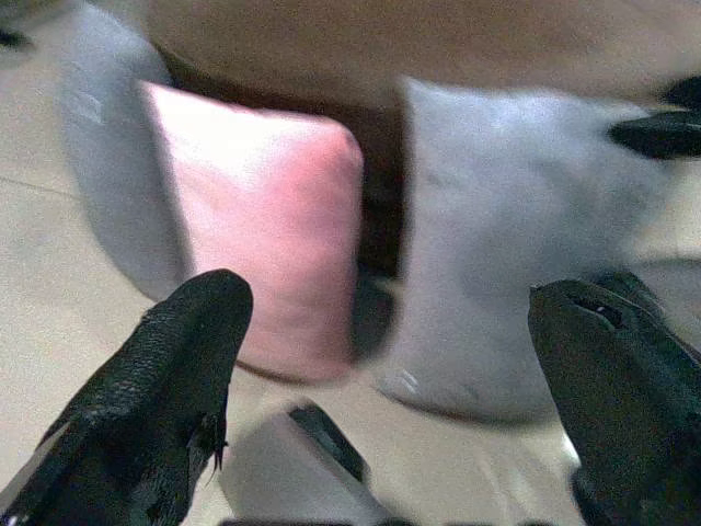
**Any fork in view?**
No

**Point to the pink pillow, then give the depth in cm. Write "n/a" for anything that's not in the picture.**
column 263, row 220, 47.2 cm

